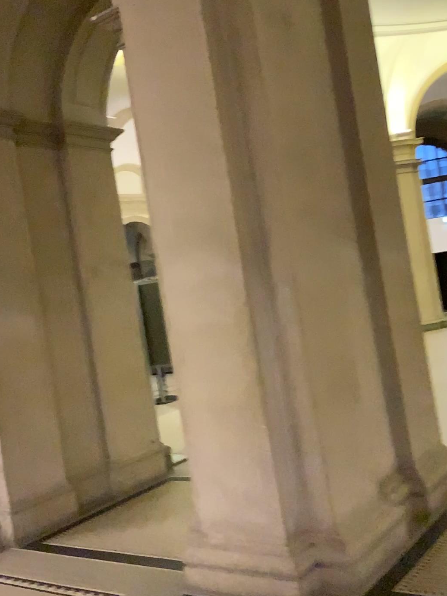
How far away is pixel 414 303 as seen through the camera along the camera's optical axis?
15.9ft

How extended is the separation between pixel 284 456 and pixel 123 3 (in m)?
2.56

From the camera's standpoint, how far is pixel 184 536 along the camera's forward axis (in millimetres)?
4424

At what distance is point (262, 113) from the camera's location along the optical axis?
3461 millimetres

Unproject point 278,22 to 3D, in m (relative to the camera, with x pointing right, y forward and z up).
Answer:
(0.30, 3.68, 1.48)

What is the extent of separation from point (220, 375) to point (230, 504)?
2.20 feet

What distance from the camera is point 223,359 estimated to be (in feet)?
11.5

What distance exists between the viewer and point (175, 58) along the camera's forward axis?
352cm

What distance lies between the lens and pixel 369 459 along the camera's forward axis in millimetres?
3927

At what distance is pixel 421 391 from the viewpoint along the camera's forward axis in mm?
4531

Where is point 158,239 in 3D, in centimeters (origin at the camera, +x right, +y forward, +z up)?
(-34, 368, 31)

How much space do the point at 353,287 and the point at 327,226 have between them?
48cm

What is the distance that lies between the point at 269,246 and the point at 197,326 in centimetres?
56

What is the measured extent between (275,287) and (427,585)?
158 cm

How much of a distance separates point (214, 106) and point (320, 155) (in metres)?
0.75

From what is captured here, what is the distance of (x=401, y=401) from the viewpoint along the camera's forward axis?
4.36 metres

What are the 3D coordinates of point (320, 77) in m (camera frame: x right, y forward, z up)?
(0.58, 4.06, 1.31)

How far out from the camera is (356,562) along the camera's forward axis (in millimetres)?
3370
